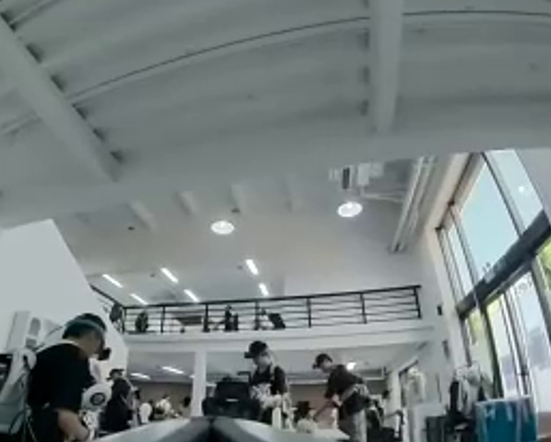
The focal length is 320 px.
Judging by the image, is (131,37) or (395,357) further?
(395,357)

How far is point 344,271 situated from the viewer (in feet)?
24.659

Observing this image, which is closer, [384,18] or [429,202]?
[384,18]

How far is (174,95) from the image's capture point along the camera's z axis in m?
1.964

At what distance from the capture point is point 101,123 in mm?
2058

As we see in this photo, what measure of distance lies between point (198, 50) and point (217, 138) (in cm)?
69.1

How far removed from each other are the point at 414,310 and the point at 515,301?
299.8 centimetres

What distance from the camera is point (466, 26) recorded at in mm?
1672

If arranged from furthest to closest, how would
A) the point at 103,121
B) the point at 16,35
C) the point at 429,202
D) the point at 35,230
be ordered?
1. the point at 429,202
2. the point at 35,230
3. the point at 103,121
4. the point at 16,35

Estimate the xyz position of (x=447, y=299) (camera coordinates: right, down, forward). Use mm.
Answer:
(3544, 1509, 6330)

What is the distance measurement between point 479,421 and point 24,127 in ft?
15.634

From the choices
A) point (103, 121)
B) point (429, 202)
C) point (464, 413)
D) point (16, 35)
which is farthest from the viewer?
point (429, 202)

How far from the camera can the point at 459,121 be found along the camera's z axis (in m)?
2.055

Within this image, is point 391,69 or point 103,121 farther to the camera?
point 103,121

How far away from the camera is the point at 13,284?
10.900 ft

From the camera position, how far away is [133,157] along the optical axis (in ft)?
7.790

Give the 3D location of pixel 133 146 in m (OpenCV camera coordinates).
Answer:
(-1.049, -0.583, 2.292)

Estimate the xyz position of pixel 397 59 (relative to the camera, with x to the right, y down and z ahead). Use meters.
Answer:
(0.667, -0.865, 1.672)

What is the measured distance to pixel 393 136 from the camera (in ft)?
6.780

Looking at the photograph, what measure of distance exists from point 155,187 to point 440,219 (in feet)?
21.311

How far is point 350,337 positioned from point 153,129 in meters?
6.273

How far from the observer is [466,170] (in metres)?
5.538

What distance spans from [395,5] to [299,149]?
3.352 ft
